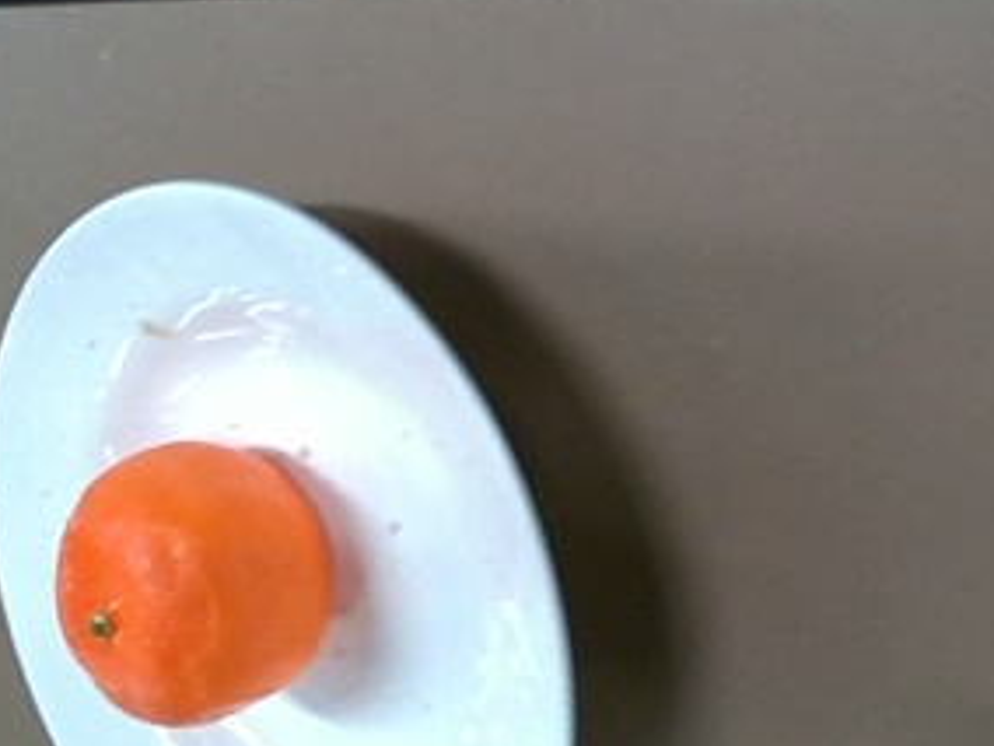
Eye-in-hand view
How broad is the orange located at <194, 558>? Reply in plain English.
Answer:
Looks like 71 millimetres.
I'd like the distance from the camera to the orange located at <194, 558>. Reply in plain English.
Answer:
The depth is 338 millimetres.
